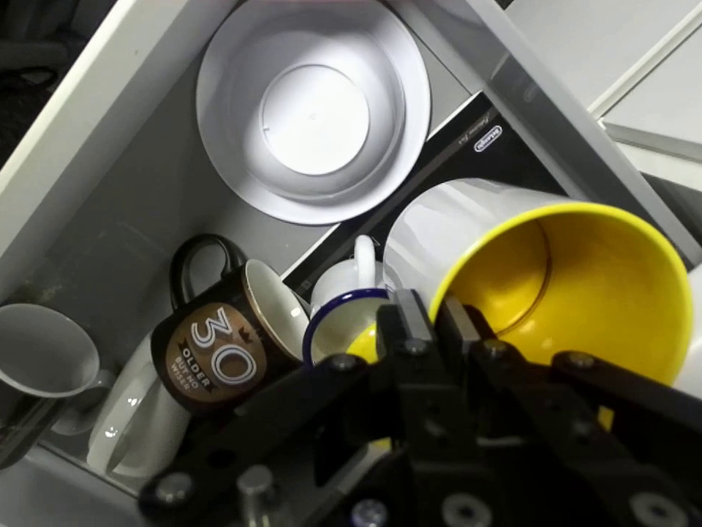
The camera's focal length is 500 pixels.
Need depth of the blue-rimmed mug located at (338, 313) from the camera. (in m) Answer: About 0.339 m
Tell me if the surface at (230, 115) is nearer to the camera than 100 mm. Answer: No
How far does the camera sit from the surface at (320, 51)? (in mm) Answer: About 307 mm
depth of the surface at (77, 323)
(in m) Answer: About 0.406 m
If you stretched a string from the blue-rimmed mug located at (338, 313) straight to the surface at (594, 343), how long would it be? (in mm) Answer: About 174 mm
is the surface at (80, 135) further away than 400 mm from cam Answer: No
